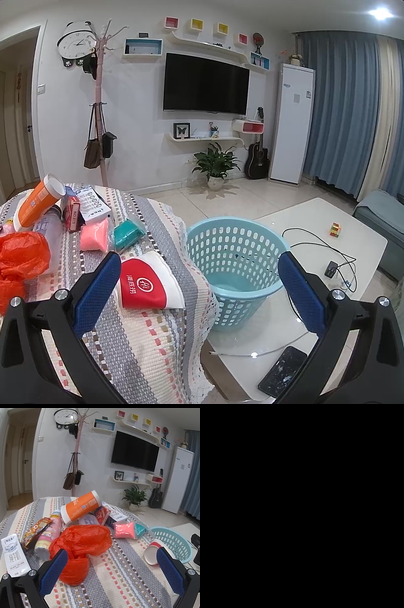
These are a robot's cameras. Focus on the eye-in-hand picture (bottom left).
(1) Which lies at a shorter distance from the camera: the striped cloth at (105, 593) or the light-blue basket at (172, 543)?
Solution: Of the striped cloth at (105, 593) and the light-blue basket at (172, 543), nearest the camera position is the striped cloth.
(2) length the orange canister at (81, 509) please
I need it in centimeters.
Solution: The actual length of the orange canister at (81, 509) is close to 11.7 centimeters.
